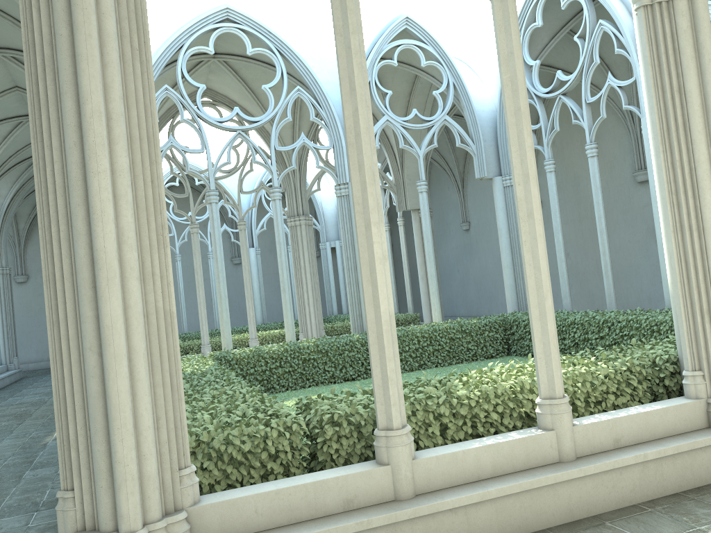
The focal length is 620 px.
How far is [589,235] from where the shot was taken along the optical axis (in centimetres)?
1796

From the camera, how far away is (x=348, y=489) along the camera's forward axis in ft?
12.8

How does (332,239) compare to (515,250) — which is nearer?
(515,250)

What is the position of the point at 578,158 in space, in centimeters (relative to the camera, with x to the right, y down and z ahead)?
(656, -318, 1814)

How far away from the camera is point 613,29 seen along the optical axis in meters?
10.9

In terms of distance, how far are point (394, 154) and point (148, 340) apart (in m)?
15.7

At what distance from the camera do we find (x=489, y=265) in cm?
2320

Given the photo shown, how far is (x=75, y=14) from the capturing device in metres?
3.39

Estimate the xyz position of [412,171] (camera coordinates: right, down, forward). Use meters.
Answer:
(1.70, -2.85, 18.49)

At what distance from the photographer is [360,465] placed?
407 cm

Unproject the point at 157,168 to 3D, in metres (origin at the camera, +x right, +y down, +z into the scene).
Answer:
(-1.19, -0.59, 3.72)

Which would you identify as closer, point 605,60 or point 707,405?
point 707,405

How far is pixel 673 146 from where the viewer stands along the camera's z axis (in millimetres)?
5008

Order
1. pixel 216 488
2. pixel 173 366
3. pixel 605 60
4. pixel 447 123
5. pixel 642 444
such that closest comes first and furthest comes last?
pixel 173 366
pixel 216 488
pixel 642 444
pixel 447 123
pixel 605 60

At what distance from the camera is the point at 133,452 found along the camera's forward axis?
3313mm

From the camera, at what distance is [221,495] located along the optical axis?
375cm

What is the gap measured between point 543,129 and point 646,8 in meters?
8.03

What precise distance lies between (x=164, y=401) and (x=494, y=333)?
33.0ft

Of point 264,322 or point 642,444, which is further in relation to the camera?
point 264,322

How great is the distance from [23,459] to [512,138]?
24.8ft

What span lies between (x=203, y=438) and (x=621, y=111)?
1527 centimetres

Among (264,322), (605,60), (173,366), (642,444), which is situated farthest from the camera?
(264,322)

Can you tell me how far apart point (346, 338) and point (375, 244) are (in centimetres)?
822
